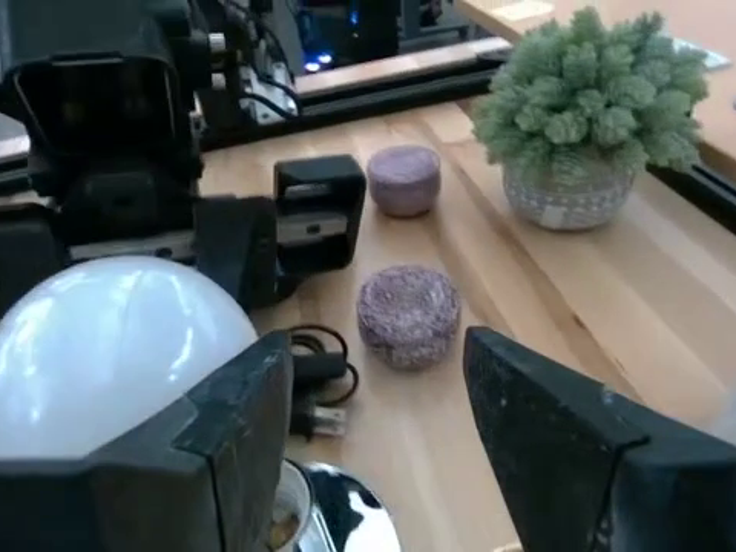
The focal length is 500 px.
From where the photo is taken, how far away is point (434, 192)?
41.1cm

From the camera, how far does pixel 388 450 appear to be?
0.265 meters

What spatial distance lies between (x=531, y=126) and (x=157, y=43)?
9.76 inches

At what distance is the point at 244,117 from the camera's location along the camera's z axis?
55.0 centimetres

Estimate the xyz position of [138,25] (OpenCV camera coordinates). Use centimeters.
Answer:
(-6.8, -7.4, 14.1)

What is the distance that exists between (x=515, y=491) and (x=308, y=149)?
0.494m

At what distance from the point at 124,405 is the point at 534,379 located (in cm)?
7.0

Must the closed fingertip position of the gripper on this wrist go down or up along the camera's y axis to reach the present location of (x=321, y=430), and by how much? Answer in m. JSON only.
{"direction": "down", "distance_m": 0.065}

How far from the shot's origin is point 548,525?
0.253 ft

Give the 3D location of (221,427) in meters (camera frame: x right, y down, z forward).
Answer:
(-0.019, 0.020, 0.064)

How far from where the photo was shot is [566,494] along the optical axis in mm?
72

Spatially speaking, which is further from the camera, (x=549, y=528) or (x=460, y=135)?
(x=460, y=135)

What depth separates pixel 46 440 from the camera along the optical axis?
0.082 metres

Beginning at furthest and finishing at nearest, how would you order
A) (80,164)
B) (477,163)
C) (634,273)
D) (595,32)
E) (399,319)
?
(477,163) → (634,273) → (595,32) → (399,319) → (80,164)

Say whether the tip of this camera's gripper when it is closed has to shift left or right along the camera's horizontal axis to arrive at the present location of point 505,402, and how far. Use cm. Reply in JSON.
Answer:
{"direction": "right", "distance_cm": 2.1}

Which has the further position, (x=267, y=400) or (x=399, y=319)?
(x=399, y=319)

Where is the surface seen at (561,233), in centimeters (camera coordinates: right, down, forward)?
(14.5, -3.2, 38.5)

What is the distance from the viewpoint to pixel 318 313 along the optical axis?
0.345 metres

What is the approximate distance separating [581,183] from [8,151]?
0.685 meters

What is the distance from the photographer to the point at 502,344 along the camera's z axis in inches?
3.79

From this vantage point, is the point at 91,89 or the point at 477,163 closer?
the point at 91,89

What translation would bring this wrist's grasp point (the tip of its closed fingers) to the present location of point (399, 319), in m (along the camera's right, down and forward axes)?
(0.014, 0.006, 0.174)

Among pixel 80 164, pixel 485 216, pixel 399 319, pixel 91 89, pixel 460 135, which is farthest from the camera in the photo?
pixel 460 135

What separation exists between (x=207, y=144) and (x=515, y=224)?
14.03 inches

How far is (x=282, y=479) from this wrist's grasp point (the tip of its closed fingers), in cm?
9.4

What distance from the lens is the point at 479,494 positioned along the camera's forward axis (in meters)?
0.243

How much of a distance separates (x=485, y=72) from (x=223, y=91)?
0.305m
